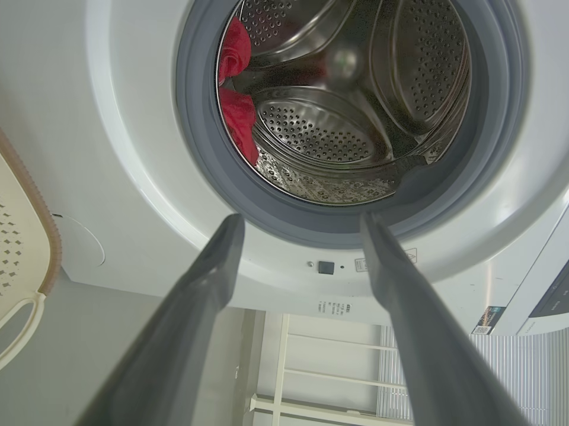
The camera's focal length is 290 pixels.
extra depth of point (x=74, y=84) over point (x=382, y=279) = 9 in.
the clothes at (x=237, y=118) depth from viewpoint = 18 in.
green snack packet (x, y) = No green snack packet visible.
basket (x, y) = (x=44, y=236)
